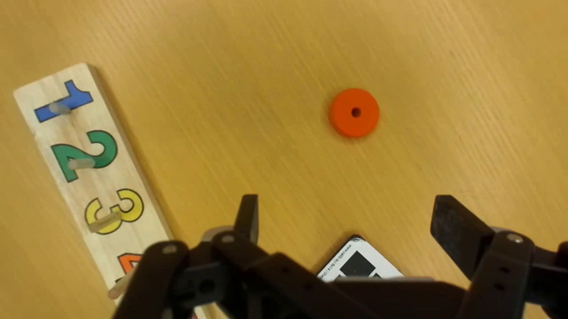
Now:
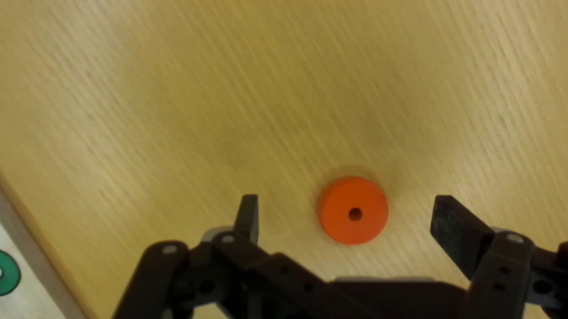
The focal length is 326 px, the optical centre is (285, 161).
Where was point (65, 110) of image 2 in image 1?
[159, 39]
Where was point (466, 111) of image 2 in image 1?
[428, 46]
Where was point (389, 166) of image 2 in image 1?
[379, 84]
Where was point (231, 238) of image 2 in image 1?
on the gripper
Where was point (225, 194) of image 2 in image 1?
[264, 101]
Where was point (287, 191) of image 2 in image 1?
[308, 100]
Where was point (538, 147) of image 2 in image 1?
[479, 72]
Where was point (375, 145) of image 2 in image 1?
[368, 68]
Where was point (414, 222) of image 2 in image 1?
[399, 126]
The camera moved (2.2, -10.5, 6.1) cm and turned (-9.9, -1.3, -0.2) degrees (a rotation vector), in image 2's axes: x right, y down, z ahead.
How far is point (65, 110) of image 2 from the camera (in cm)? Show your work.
Same point in image 1: (159, 39)
Lens distortion: small
With the camera's turn undone = (159, 39) rotated by (9.9, 1.3, 0.2) degrees = (158, -29)
Shift in y = -29 - 110 = -139 px
Pixels from centre = -29 - 161 = -190 px
Depth = (focal length * move down - pixels from centre * move ahead) / shift = (326 * (-10.5) - (-190) * 6.1) / (-139) = (-3423 - (-1159)) / (-139) = -2264 / (-139) = 16.3 cm
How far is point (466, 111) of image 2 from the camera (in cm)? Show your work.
Same point in image 1: (428, 46)
Lens distortion: small
With the camera's turn undone = (428, 46) rotated by (9.9, 1.3, 0.2) degrees = (450, -23)
Shift in y = -23 - 111 = -134 px
Pixels from centre = -23 - 161 = -184 px
Depth = (focal length * move down - pixels from centre * move ahead) / shift = (326 * (-10.5) - (-184) * 6.1) / (-134) = (-3423 - (-1122.4)) / (-134) = -2300.6 / (-134) = 17.2 cm
